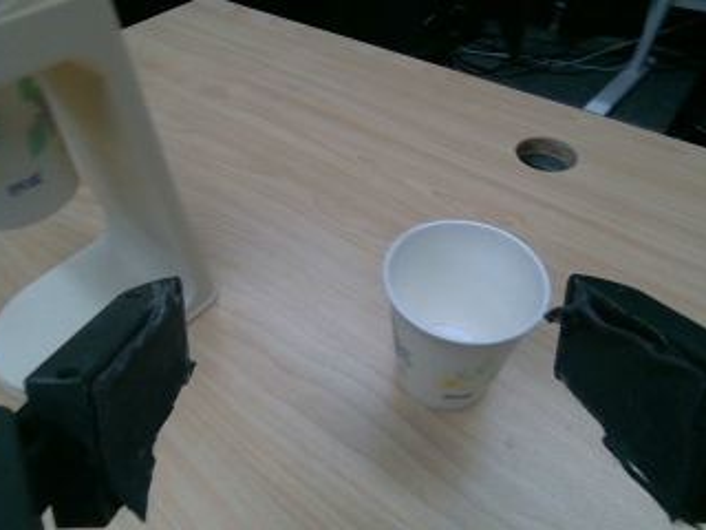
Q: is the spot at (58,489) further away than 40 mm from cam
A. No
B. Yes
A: B
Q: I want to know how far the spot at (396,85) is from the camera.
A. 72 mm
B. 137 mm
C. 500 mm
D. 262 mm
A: C
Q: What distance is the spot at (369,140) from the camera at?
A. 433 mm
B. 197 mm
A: A
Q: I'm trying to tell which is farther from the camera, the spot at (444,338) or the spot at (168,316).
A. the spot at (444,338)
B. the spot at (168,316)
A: A
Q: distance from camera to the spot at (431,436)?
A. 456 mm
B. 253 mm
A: B
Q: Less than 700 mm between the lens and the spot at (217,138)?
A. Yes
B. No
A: A
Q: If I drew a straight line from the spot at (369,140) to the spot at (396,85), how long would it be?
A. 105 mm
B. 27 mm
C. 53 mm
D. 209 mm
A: A
